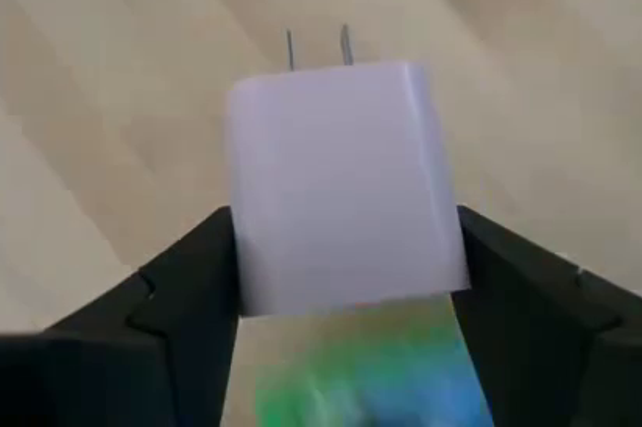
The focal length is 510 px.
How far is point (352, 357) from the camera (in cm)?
27.8
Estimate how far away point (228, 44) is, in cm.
29.7
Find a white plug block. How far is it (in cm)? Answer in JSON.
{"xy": [345, 214], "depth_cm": 8.7}
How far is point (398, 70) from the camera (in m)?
0.095
